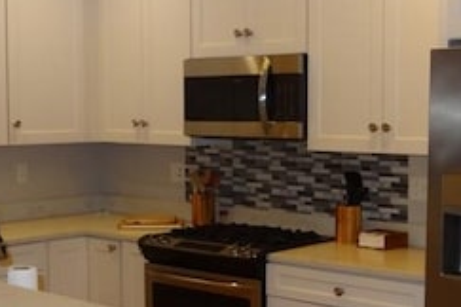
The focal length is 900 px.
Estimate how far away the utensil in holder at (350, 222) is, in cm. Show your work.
Edges: (349, 204), (347, 245)
Physical size ≈ 18.1 cm
Size in the image = √((349 − 347)² + (245 − 204)²) = 41 px
Depth = focal length × physical size ÷ size in the image = 900 × 18.1 ÷ 41 = 397.3 cm
